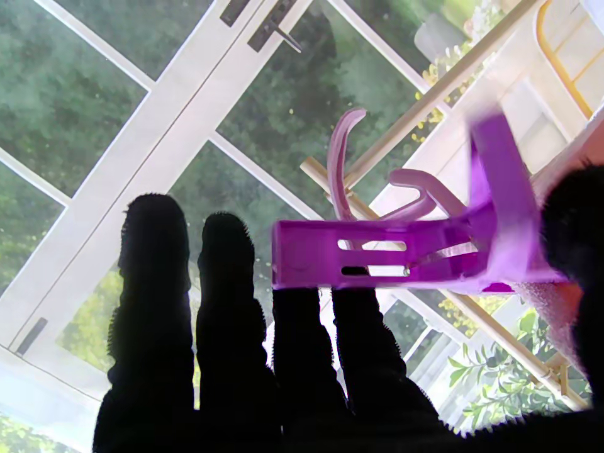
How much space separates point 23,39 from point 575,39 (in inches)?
26.75

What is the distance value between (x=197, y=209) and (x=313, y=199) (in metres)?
0.156

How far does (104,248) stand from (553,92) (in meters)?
0.646

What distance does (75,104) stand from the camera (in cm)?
43.2

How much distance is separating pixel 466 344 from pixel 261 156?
0.478 m

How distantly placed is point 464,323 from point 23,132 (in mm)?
696

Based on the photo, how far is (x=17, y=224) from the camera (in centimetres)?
46.8

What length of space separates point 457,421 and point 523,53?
630 millimetres

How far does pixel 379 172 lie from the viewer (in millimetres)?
488

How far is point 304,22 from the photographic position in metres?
0.414

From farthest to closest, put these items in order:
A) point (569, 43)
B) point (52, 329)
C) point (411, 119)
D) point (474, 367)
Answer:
point (474, 367) > point (52, 329) > point (569, 43) > point (411, 119)

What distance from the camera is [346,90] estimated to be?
43.7 cm

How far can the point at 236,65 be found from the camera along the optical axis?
0.426 m

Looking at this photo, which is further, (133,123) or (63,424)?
(63,424)

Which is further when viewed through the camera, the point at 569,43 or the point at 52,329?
the point at 52,329

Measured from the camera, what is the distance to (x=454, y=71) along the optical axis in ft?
1.010

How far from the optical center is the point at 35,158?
44.8cm

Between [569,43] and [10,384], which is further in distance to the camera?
[10,384]

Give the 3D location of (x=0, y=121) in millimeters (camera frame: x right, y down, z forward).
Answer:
(-366, -128, 436)

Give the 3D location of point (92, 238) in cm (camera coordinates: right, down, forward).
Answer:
(-27.8, 1.5, 47.6)

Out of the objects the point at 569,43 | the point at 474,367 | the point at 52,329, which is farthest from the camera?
the point at 474,367

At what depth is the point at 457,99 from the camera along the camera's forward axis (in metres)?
0.452

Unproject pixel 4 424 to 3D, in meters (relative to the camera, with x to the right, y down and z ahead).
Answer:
(-0.436, 0.291, 0.521)
